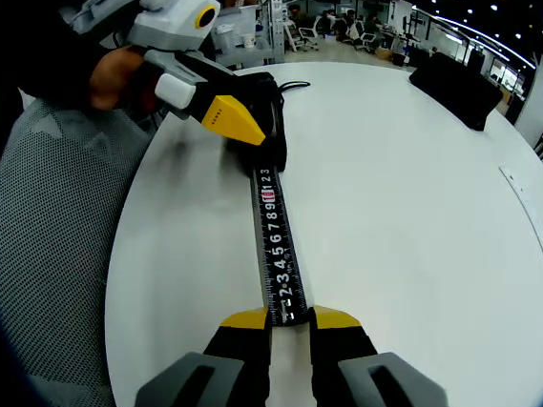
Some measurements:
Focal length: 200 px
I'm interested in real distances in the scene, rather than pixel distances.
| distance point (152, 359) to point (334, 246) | 173 millimeters |
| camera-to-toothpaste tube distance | not in view |
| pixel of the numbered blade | (274, 241) |
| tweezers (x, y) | not visible |
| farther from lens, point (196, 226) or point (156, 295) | point (196, 226) |
